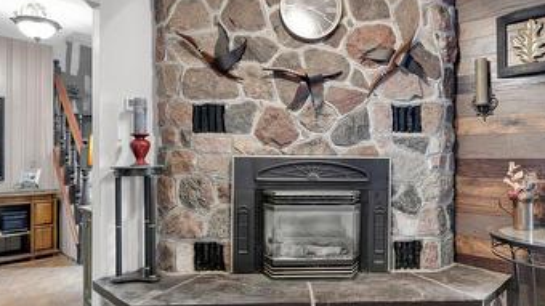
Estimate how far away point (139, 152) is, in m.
2.486
